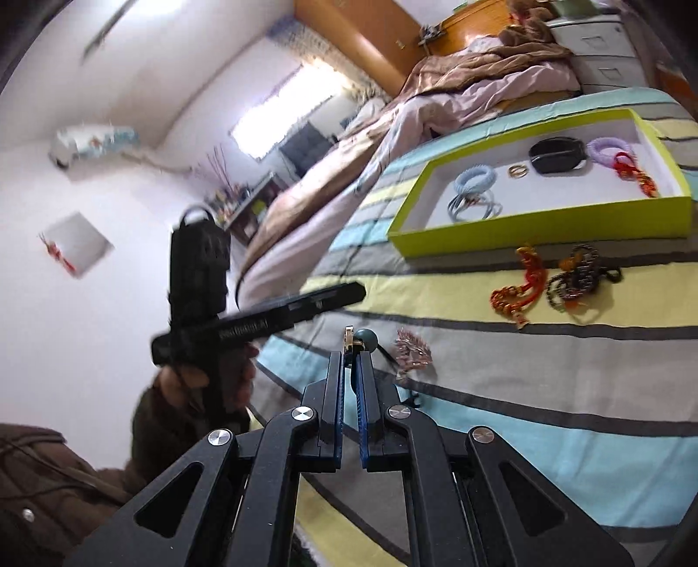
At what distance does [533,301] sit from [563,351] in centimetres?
4.3

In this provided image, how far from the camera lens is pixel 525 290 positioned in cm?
14.9

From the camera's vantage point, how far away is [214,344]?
16.0cm

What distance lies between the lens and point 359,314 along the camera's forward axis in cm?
27.0

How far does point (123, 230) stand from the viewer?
1.331 meters

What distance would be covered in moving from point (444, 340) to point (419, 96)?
913 mm

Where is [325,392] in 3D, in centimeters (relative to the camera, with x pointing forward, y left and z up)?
(9.1, 0.8, -3.5)

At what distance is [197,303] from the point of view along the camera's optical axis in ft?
0.578

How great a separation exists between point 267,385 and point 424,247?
0.783ft

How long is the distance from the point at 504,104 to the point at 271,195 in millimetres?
2423

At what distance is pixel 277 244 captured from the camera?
0.857 metres

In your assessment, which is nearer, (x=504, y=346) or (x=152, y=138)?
(x=504, y=346)

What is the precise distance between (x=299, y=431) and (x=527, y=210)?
231 millimetres

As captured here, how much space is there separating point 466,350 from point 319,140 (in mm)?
2809

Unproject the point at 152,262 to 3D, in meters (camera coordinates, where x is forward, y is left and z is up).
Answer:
(1.472, 1.322, 0.203)

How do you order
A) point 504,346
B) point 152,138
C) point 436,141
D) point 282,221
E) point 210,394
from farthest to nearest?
point 152,138 → point 282,221 → point 436,141 → point 210,394 → point 504,346

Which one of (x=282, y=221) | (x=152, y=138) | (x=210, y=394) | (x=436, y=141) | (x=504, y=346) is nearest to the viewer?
(x=504, y=346)

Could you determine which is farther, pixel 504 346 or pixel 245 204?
pixel 245 204

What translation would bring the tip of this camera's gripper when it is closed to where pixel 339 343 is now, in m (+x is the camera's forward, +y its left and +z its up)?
(0.133, 0.008, -0.014)

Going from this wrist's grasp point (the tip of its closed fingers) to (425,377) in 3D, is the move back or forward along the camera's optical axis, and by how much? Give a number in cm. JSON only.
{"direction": "forward", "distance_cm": 4.2}

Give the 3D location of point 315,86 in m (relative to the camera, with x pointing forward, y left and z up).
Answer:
(2.292, 0.345, 2.259)

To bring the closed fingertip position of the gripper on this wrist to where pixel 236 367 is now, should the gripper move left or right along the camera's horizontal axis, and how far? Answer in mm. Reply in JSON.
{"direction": "left", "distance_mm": 91}

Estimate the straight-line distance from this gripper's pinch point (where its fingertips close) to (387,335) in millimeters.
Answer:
101

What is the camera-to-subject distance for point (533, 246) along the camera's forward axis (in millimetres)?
163

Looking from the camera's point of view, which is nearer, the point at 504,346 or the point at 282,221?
the point at 504,346

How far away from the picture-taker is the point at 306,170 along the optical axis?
8.457ft

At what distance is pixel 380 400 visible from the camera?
8.5cm
